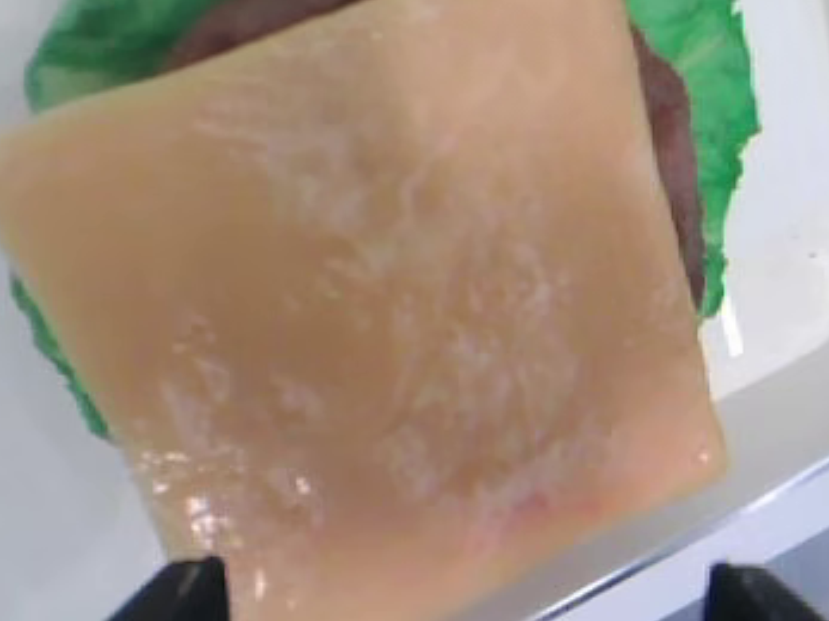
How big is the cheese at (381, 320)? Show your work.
Actual span ≈ 8.1 cm
Edges: (111, 424), (666, 212)
Span in pixels = √((666 − 111)² + (424 − 212)²) = 594 px
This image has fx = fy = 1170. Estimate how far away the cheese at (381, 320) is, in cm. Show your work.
Distance from the camera = focal length × actual span / span in pixels = 1170 × 8.1 / 594 = 16.0 cm
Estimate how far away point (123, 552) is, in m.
0.207
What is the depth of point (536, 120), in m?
0.154
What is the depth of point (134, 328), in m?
0.144
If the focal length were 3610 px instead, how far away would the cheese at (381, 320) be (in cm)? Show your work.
Distance from the camera = focal length × actual span / span in pixels = 3610 × 8.1 / 594 = 49.2 cm
